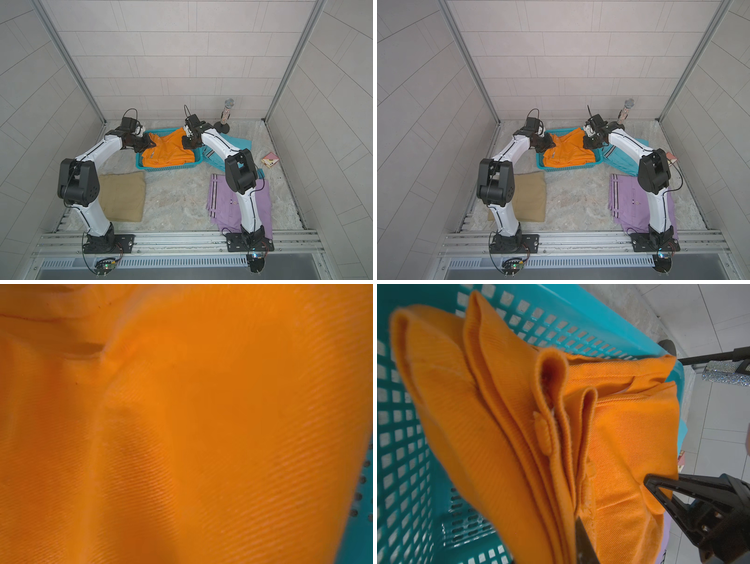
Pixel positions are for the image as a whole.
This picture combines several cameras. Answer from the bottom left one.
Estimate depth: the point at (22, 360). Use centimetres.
About 19.5 cm.
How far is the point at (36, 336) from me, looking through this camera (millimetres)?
About 202 mm from the camera.
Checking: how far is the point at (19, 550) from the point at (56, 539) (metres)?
0.019 m or so.
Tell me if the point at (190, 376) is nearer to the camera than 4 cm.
no
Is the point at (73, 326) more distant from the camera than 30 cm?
no
